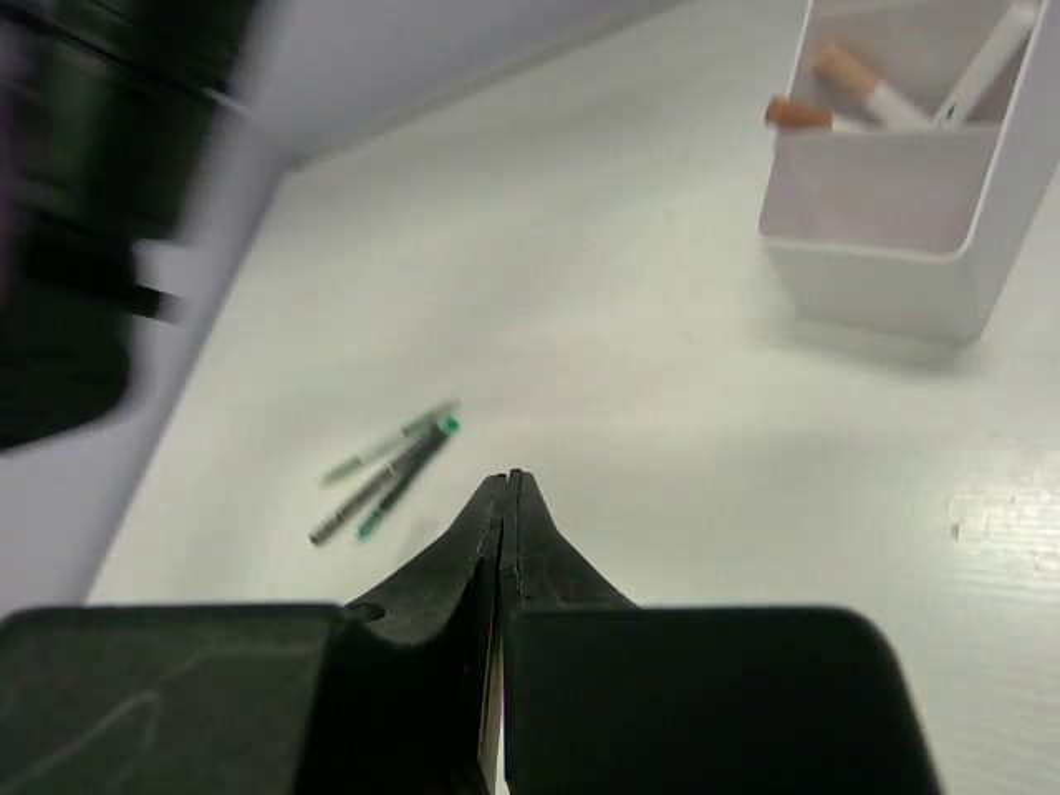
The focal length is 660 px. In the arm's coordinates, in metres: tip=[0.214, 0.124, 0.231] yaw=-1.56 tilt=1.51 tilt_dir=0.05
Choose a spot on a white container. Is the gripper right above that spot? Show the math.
White container: at (891, 231)
Spot straight below the gripper: (796, 670)
Error right in the image: about 0.105 m
Error up in the image: about 0.184 m
Image right, in the arm's axes = (cos(yaw), sin(yaw)) = (cos(-1.56), sin(-1.56)) = (0.011, -1.000)
Image up, in the arm's axes = (-sin(yaw), cos(yaw)) = (1.000, 0.011)
Move = error right * image right + error up * image up = 0.105 * (0.011, -1.000) + 0.184 * (1.000, 0.011) = (0.185, -0.103) m
New position = tip + move = (0.214, 0.124) + (0.185, -0.103) = (0.399, 0.021) m
Distance to move = sqrt(0.185^2 + (-0.103)^2) = 0.212 m
Lined up (within 0.02 m)? 0.212 >= 0.02, so no
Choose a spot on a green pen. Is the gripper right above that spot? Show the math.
Green pen: at (443, 409)
Spot straight below the gripper: (796, 670)
Error right in the image: about -0.214 m
Error up in the image: about 0.220 m
Image right, in the arm's axes = (cos(yaw), sin(yaw)) = (cos(-1.56), sin(-1.56)) = (0.011, -1.000)
Image up, in the arm's axes = (-sin(yaw), cos(yaw)) = (1.000, 0.011)
Move = error right * image right + error up * image up = -0.214 * (0.011, -1.000) + 0.220 * (1.000, 0.011) = (0.218, 0.216) m
New position = tip + move = (0.214, 0.124) + (0.218, 0.216) = (0.432, 0.340) m
Distance to move = sqrt(0.218^2 + 0.216^2) = 0.307 m
Lined up (within 0.02 m)? 0.307 >= 0.02, so no
